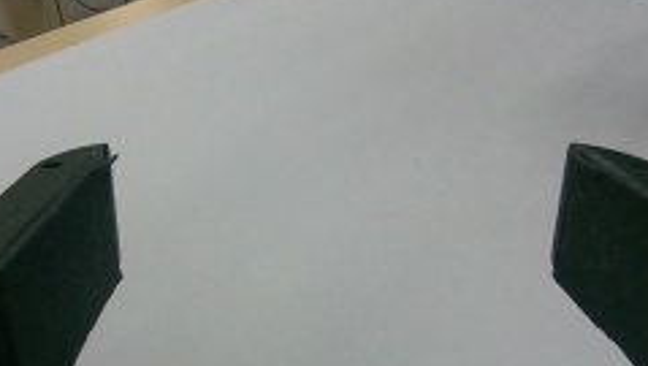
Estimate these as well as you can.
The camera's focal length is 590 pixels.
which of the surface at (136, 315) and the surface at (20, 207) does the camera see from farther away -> the surface at (136, 315)
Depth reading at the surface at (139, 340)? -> 24.7 cm
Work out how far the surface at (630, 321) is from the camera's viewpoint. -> 8.7 cm
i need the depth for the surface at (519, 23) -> 47.5 cm
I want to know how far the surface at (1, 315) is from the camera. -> 6.5 cm
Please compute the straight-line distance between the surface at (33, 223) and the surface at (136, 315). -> 19.7 cm
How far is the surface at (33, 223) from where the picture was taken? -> 7.2 cm
